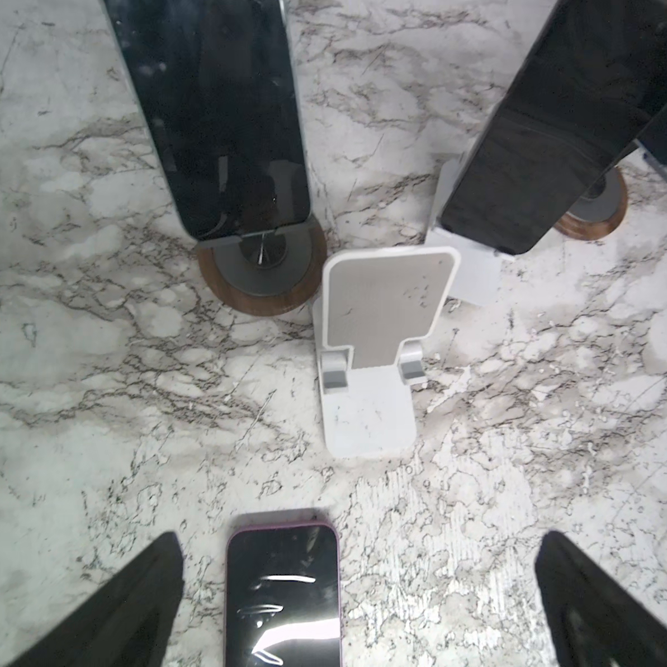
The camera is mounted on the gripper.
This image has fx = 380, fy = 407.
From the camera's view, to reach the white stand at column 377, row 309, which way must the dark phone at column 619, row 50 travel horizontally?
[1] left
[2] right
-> [1]
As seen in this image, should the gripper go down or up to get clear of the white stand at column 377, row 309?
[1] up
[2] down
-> [2]
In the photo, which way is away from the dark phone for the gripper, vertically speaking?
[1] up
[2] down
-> [2]
